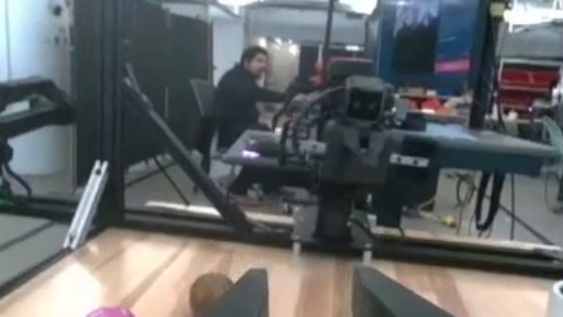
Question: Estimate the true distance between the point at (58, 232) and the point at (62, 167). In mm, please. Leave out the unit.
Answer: 3702

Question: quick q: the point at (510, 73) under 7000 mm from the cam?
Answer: yes

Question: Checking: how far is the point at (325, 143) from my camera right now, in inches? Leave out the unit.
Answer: 22.9

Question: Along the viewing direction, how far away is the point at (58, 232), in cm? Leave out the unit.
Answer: 73.1

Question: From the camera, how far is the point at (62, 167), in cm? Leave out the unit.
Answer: 411.0

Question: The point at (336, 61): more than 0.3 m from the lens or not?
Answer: yes

